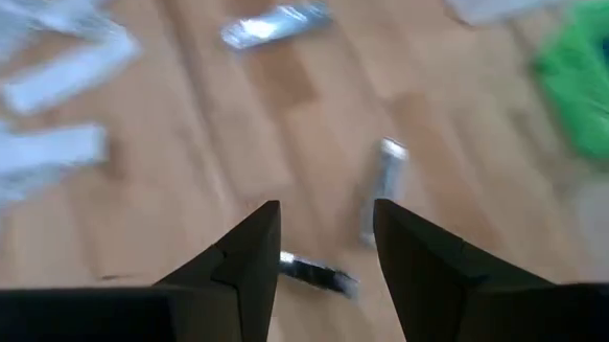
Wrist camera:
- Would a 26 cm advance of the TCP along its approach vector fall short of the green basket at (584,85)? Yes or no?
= No
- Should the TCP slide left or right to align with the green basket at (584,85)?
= right
